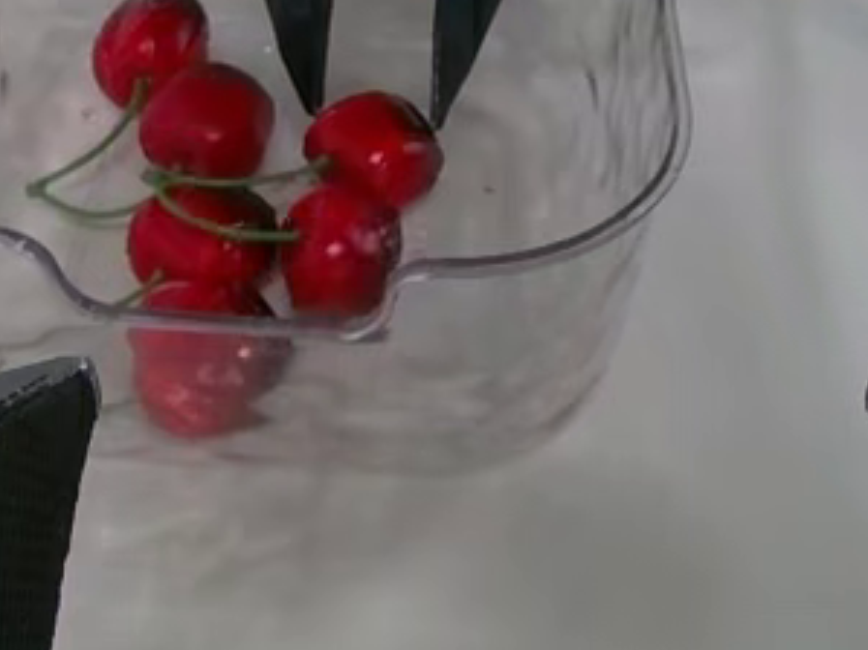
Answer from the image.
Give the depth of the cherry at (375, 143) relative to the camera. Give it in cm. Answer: approximately 26.0 centimeters
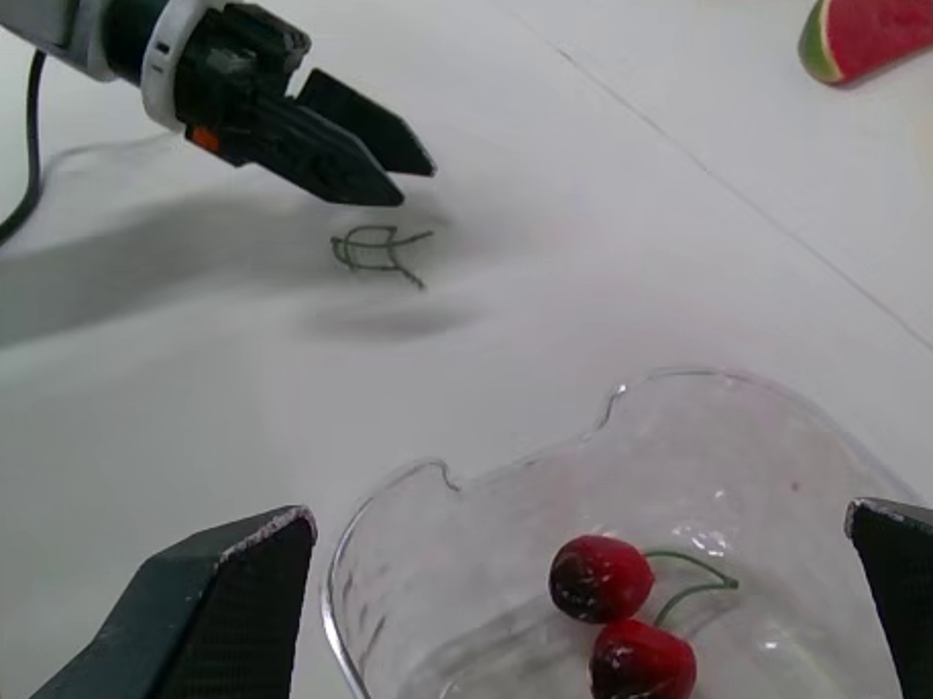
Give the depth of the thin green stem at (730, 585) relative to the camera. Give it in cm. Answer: approximately 26.9 centimeters
